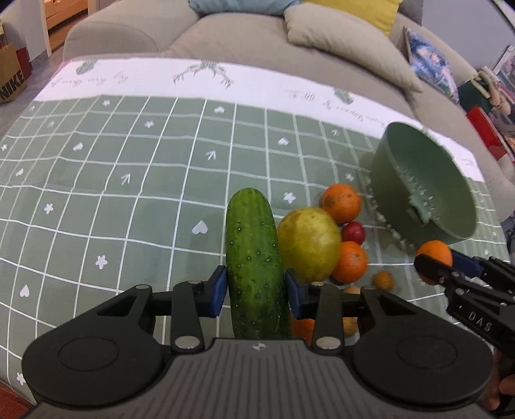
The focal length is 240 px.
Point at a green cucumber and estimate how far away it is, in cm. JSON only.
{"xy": [253, 258], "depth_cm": 14.1}
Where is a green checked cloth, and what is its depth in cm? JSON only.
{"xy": [129, 193], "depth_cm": 23.3}
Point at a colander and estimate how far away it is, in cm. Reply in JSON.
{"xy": [422, 190], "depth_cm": 35.1}
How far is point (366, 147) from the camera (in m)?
0.373
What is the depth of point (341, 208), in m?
0.252
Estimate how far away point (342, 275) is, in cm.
22.1
